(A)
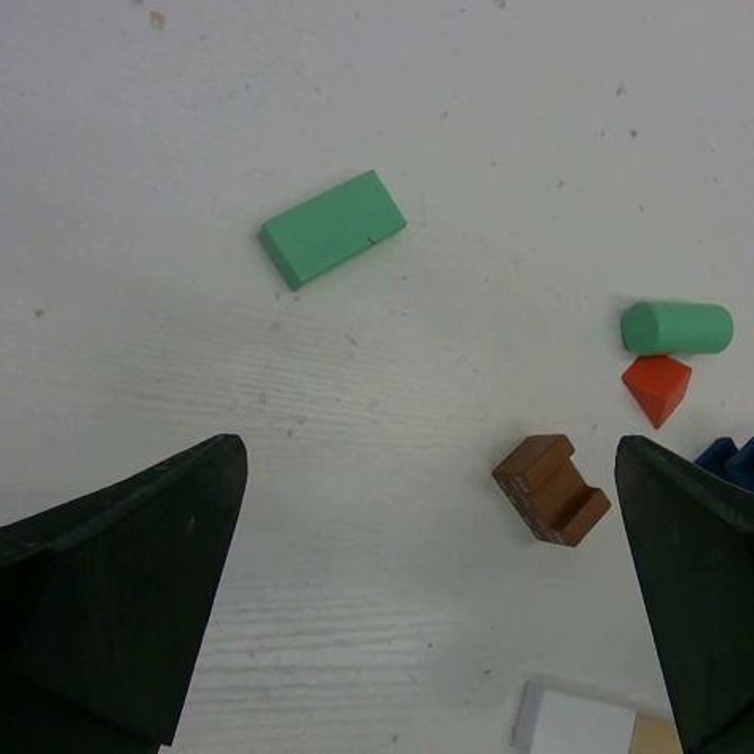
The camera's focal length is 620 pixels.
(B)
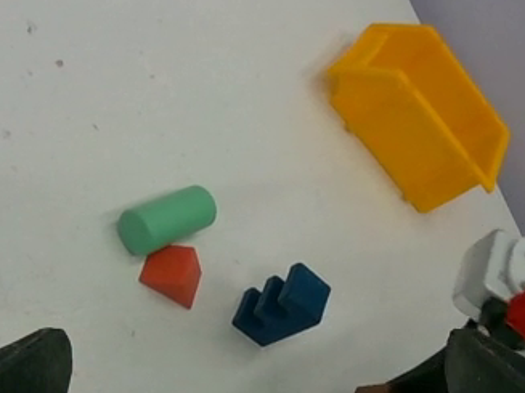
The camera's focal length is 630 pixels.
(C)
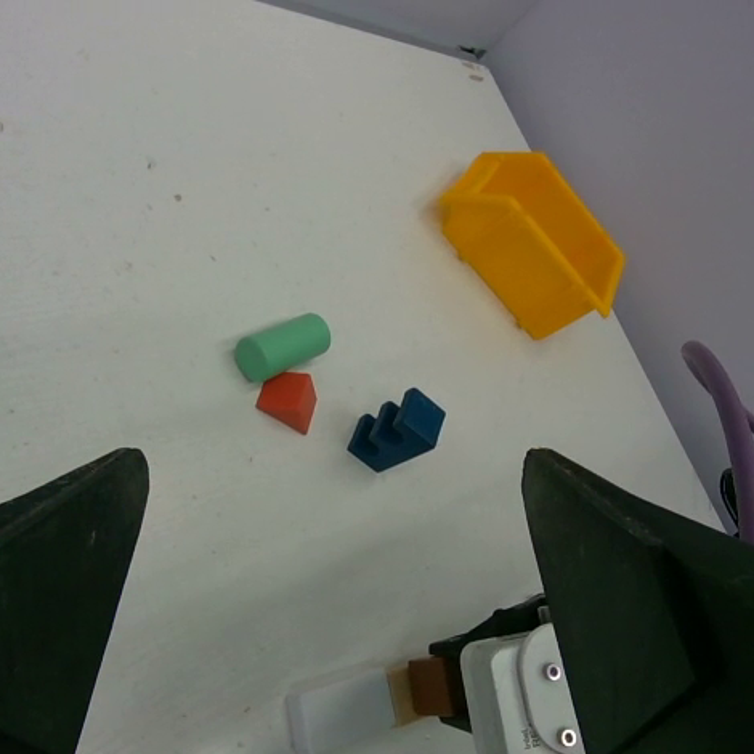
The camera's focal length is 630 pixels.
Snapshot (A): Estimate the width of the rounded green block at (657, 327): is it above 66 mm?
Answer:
no
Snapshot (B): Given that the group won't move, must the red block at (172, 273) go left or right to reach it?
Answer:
right
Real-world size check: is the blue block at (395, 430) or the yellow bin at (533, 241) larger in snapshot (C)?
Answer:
the yellow bin
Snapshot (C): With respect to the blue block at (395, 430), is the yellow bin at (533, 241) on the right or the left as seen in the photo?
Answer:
right
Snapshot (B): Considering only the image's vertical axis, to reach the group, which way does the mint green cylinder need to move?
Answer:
down
